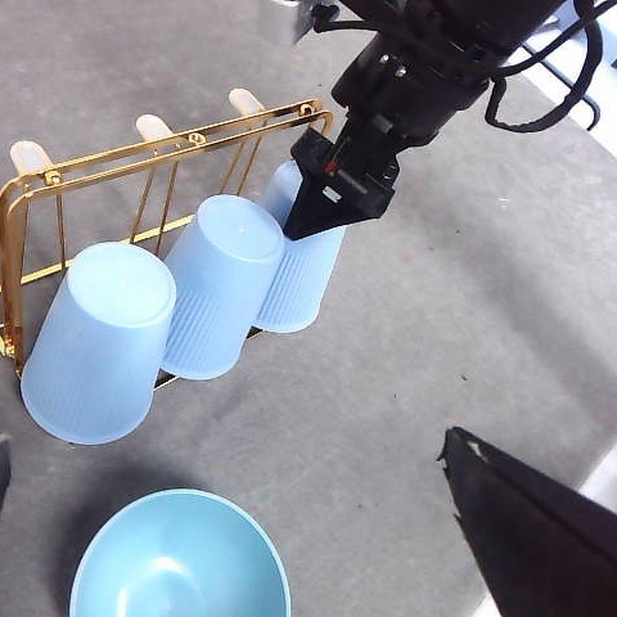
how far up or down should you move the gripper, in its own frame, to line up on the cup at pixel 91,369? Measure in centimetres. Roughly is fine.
7 cm down
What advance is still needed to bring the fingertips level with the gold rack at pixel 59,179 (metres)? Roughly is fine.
0.19 m
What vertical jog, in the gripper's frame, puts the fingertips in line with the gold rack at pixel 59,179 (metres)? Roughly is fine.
0.03 m up
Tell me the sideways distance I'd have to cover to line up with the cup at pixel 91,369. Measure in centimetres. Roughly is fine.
7 cm to the left
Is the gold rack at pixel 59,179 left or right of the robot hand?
Left
